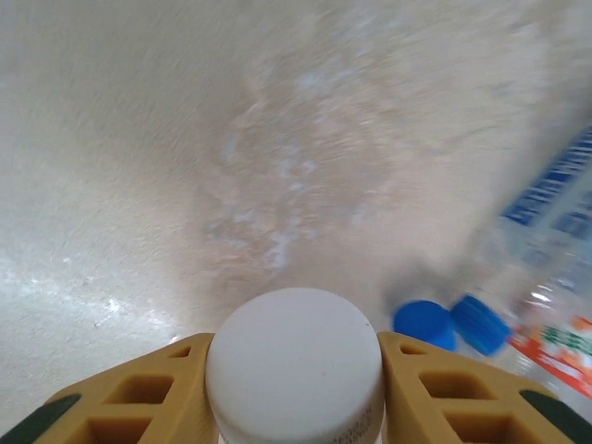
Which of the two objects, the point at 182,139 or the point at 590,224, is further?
the point at 590,224

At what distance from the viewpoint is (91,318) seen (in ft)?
0.441

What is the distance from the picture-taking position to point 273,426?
0.065m

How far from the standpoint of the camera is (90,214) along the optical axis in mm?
121

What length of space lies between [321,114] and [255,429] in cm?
11.3

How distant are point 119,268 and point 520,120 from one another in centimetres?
21.0

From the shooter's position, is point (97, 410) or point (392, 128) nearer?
point (97, 410)

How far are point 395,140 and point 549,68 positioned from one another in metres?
0.103

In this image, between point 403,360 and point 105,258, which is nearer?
point 403,360

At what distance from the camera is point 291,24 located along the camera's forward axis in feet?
0.414

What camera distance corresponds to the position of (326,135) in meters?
0.148

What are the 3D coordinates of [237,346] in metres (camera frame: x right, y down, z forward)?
(-0.012, 0.028, 0.079)

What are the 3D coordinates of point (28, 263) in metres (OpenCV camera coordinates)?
(-0.088, 0.014, 0.119)

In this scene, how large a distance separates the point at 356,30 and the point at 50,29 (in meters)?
0.101

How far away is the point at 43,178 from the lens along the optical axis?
0.112 m

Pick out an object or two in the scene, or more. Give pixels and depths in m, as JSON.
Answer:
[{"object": "white-capped bottle", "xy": [294, 365], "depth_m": 0.074}]

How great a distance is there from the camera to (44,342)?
0.131m

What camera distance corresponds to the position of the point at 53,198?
0.377ft
